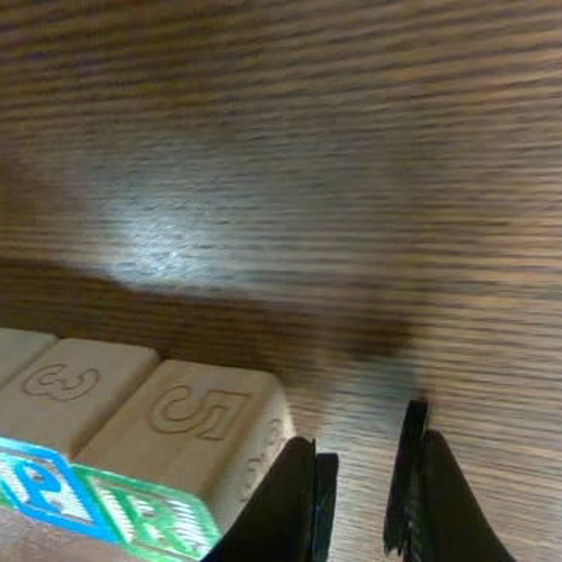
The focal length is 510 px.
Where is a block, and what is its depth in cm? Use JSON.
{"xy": [174, 462], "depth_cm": 9.0}
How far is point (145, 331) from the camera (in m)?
0.114
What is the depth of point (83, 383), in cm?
10.9
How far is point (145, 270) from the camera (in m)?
0.104
